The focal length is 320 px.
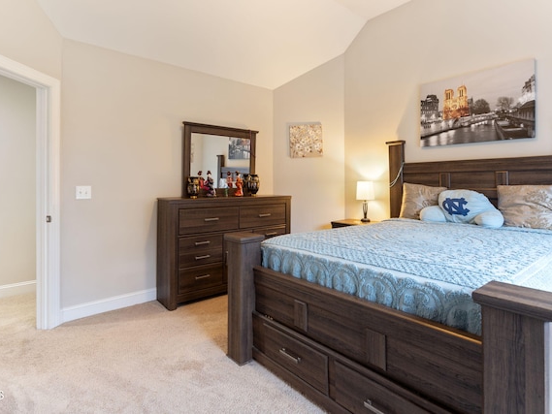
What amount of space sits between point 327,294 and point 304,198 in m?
2.71

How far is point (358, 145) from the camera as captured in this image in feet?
12.8

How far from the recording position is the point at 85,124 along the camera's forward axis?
9.28ft

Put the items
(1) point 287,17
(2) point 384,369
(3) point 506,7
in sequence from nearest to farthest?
(2) point 384,369 < (3) point 506,7 < (1) point 287,17

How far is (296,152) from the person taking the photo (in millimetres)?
4202

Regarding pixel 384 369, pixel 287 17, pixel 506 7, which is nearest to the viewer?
pixel 384 369

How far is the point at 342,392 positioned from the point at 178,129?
2865 millimetres

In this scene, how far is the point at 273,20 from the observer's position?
3290mm

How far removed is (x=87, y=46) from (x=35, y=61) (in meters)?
0.51

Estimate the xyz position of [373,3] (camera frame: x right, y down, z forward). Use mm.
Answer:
(1048, -2199, 3454)

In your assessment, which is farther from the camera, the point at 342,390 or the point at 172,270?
the point at 172,270

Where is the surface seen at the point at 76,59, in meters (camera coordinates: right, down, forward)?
(-1.70, -1.26, 2.77)

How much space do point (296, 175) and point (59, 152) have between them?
8.43 feet

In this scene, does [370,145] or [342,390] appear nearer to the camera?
[342,390]

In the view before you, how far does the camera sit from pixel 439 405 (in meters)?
1.15

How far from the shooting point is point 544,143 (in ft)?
8.51

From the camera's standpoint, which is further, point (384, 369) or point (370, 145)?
point (370, 145)

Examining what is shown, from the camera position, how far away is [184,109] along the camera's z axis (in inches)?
136

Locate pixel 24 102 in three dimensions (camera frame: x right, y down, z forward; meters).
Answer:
(-2.65, -1.10, 3.45)

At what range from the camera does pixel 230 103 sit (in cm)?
385

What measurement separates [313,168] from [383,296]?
2.93 metres

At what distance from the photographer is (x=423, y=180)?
10.7 ft

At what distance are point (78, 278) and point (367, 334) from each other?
8.42 feet
